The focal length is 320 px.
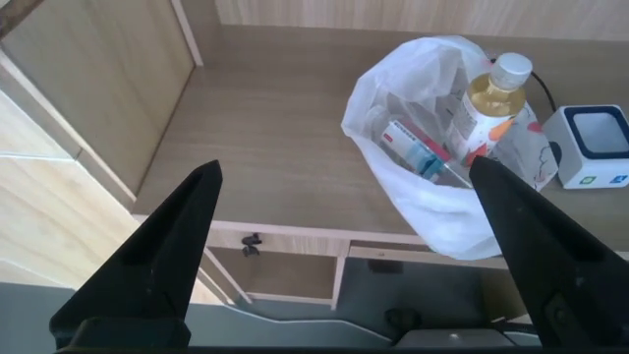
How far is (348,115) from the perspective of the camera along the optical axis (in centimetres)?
50.3

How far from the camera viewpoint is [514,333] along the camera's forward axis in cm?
103.0

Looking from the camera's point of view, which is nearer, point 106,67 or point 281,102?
point 106,67

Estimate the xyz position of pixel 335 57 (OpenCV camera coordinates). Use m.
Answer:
(0.048, -0.255, 0.654)

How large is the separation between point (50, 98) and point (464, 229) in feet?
1.509

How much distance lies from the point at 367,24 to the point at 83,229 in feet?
2.197

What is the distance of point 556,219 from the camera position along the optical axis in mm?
91

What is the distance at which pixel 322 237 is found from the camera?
51.4 cm

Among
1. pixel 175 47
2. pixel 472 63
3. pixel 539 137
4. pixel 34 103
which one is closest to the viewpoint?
pixel 34 103

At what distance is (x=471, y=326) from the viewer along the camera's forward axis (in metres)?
1.039

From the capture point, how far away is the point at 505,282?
951 millimetres

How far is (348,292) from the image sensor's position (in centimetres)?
110.3

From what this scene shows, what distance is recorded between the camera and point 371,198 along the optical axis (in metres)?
0.476

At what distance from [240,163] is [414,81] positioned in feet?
1.044

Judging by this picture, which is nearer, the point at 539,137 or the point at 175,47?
the point at 539,137

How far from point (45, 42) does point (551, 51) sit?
834 mm

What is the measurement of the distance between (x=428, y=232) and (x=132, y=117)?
0.430 meters

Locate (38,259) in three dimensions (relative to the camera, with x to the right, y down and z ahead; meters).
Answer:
(-0.621, 0.167, 0.749)

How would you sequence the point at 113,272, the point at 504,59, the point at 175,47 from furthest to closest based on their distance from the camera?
the point at 175,47 > the point at 504,59 > the point at 113,272

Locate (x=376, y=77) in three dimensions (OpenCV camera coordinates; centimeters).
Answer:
(10.3, -17.0, 51.8)

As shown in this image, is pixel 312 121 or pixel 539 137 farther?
pixel 312 121

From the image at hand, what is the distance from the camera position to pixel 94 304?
72mm

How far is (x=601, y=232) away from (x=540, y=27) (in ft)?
1.478
